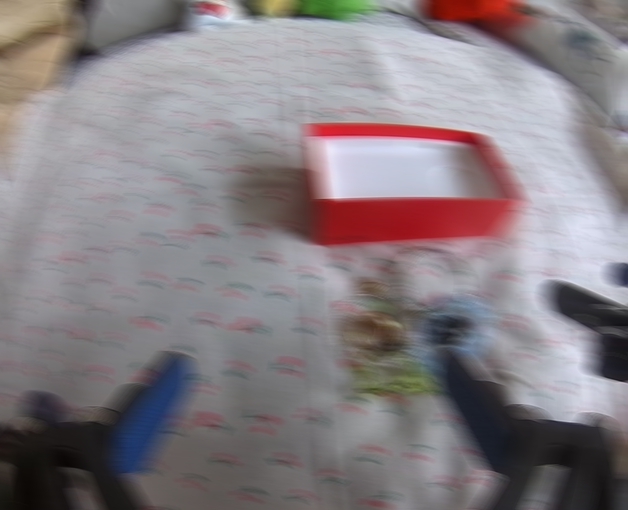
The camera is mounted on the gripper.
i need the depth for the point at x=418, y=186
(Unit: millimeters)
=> About 236mm.
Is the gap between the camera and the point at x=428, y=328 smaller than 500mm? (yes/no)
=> Yes.
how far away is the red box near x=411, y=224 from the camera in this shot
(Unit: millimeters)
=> About 226mm.
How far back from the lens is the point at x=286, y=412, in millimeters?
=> About 178mm.
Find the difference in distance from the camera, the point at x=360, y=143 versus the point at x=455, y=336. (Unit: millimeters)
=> About 48mm.
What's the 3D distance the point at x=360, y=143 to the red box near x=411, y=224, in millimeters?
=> About 90mm.
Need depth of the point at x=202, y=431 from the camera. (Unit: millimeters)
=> About 168mm.
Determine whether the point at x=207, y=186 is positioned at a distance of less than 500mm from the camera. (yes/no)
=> Yes.
